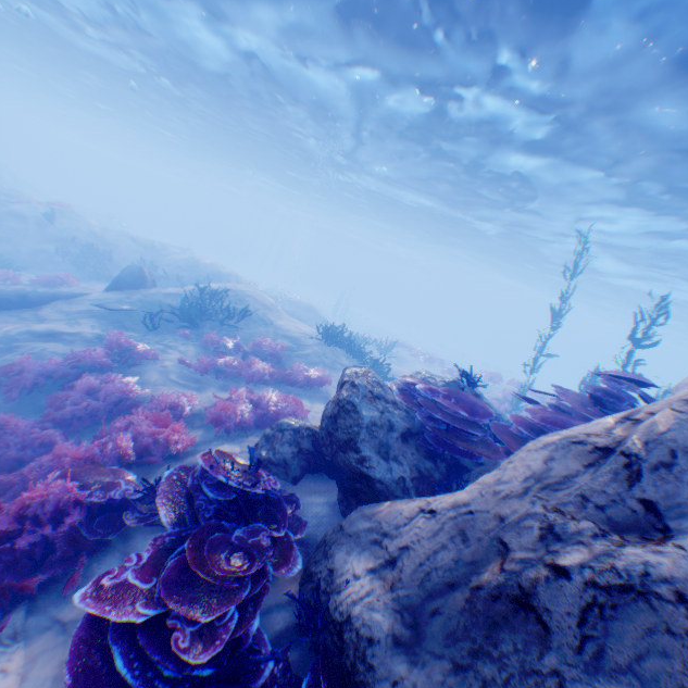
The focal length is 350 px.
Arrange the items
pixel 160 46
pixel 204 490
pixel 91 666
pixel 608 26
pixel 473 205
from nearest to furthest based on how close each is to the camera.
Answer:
1. pixel 91 666
2. pixel 204 490
3. pixel 608 26
4. pixel 160 46
5. pixel 473 205

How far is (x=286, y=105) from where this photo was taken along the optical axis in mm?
18794

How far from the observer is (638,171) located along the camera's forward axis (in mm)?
13257

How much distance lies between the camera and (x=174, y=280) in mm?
20929

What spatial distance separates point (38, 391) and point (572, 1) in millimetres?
15125

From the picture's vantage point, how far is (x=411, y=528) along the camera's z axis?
11.2 feet

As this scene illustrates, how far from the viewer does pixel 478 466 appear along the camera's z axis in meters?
5.16

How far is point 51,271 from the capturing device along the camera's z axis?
62.7ft

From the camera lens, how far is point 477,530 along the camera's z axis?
3040 mm

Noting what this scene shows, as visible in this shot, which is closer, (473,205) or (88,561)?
(88,561)

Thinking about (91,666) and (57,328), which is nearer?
(91,666)

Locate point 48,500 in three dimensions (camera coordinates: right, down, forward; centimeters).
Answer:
(-339, 180, 401)

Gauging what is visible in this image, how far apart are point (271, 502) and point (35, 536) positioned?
2.46 meters

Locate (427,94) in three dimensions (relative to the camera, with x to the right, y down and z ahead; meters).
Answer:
(3.19, -9.51, 13.18)

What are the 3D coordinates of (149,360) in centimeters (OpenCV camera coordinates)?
(-539, 46, 967)

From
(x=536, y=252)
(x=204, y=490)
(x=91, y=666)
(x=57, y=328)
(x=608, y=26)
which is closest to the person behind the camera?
(x=91, y=666)

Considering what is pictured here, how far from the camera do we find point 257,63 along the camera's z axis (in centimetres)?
1546

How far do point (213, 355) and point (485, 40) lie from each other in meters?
11.9

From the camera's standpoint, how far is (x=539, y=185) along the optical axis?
17.4m

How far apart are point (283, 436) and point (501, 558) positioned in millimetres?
3712

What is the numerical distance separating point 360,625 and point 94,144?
302 feet

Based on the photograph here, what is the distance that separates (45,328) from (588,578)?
521 inches

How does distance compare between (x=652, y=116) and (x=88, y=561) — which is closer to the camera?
(x=88, y=561)
